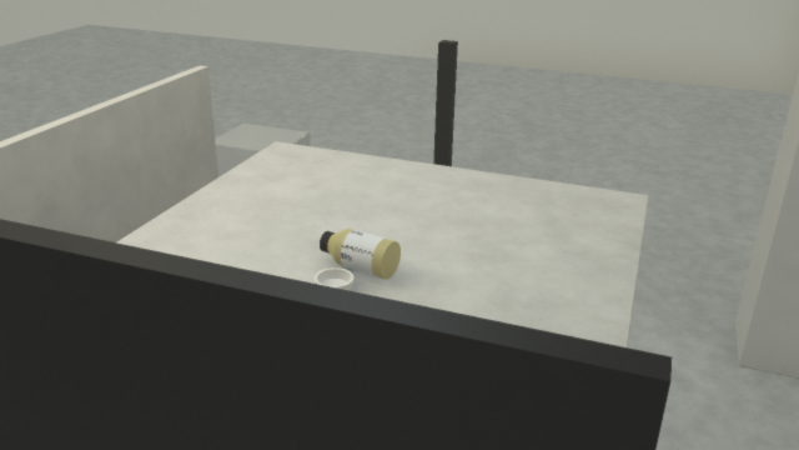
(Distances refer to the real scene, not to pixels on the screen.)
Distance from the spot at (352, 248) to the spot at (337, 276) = 4.4 centimetres
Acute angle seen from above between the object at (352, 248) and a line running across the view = 30°
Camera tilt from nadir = 64°
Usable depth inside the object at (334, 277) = 1.3 centimetres
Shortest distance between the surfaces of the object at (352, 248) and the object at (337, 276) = 1.2 centimetres
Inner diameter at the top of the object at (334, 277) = 4.5 centimetres
